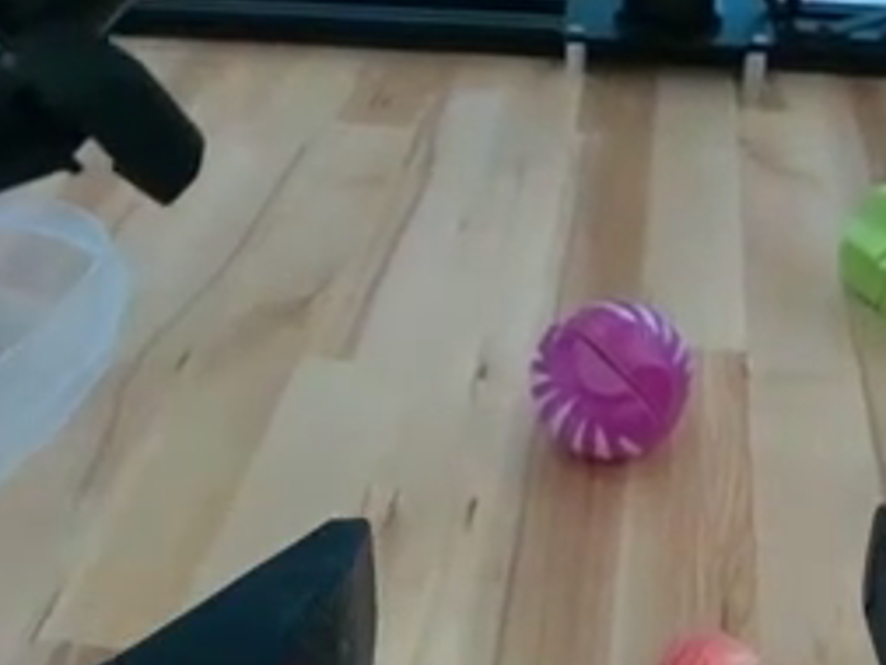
Tell me the width of the pink striped ball at 614,372 in the real world. No need to be exact. 52 millimeters
Need the closer of the pink striped ball at 614,372 and the tupperware at 5,278 to the camera. The pink striped ball
